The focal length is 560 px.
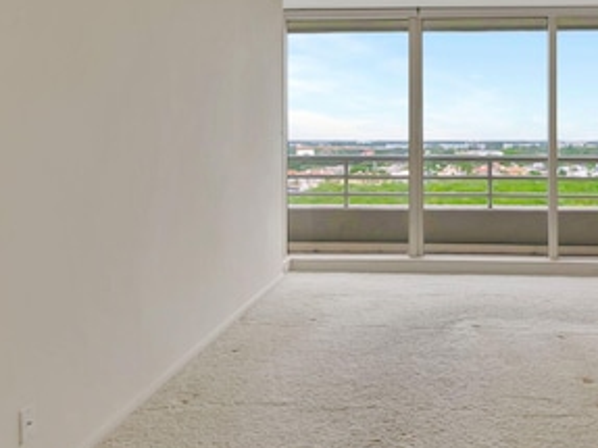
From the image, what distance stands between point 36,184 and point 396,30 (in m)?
3.67

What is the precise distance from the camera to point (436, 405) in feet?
8.40

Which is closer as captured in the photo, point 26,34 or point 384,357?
point 26,34

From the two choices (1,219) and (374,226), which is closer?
(1,219)

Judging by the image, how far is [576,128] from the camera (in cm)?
470

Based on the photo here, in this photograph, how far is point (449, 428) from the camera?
236 cm

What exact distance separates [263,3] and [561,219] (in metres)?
3.53

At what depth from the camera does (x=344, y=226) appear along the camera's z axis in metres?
6.17

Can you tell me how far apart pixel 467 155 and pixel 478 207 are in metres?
0.58

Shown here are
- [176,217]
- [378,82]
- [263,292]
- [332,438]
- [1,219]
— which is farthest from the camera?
[378,82]

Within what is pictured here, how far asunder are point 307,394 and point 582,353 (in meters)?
1.51

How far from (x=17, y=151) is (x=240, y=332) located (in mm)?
1978

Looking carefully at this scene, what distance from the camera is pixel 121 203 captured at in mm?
2613

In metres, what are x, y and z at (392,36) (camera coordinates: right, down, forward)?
(0.88, -1.75, 5.01)

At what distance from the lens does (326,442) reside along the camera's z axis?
236 cm

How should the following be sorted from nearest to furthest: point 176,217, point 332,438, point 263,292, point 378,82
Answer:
point 332,438
point 176,217
point 263,292
point 378,82

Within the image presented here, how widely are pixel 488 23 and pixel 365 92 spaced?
1.37m

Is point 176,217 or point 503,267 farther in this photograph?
point 503,267

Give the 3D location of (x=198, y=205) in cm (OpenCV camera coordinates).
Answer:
(-52, -13, 335)

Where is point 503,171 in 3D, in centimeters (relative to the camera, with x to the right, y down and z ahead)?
(212, -53, 551)

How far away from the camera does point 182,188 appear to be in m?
3.15

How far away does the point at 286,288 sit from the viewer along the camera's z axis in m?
4.63

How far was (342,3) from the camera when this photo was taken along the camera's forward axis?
460 centimetres
